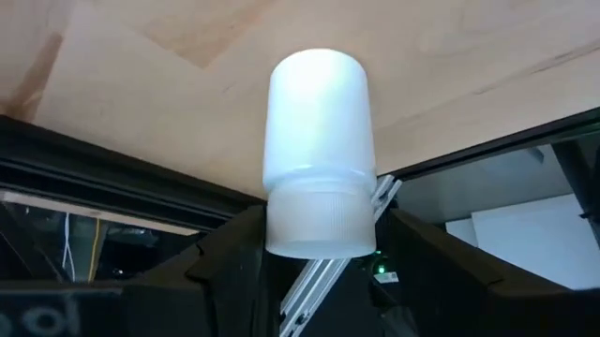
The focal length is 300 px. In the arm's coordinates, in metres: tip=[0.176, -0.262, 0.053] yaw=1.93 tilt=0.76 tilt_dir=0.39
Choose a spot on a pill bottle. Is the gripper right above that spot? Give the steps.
Pill bottle: at (319, 153)
Where the gripper would land: (330, 224)
Error right in the picture ~ -0.005 m
Error up in the picture ~ 0.022 m
Picture right, in the arm's axes = (cos(yaw), sin(yaw)) = (cos(1.93), sin(1.93)) = (-0.352, 0.936)
Picture up, in the arm's axes = (-sin(yaw), cos(yaw)) = (-0.936, -0.352)
Move = error right * picture right + error up * picture up = -0.005 * (-0.352, 0.936) + 0.022 * (-0.936, -0.352) = (-0.019, -0.012) m
Target = tip + move = (0.176, -0.262) + (-0.019, -0.012) = (0.157, -0.274) m
Distance to move = sqrt((-0.019)**2 + (-0.012)**2) = 0.022 m
Lined up (within 0.02 m)? 0.022 >= 0.02, so no
